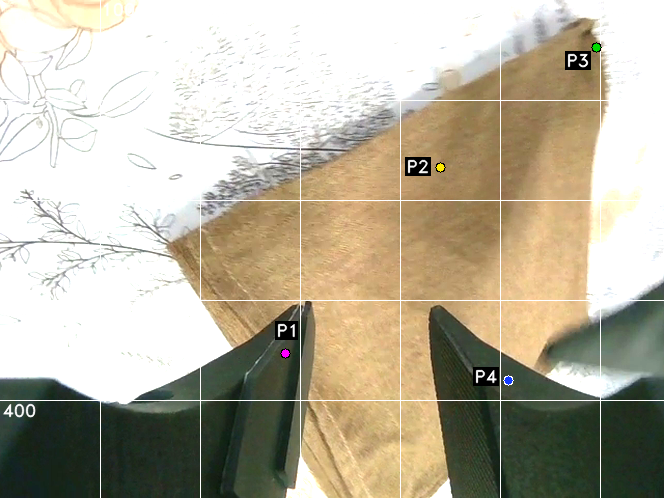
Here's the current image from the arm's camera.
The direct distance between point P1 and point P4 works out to 5 cm.
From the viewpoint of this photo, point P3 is 23 cm away.
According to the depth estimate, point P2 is 20 cm from the camera.
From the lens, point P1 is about 10 cm away.
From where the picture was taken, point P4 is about 8 cm away.
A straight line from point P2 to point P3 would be 12 cm long.
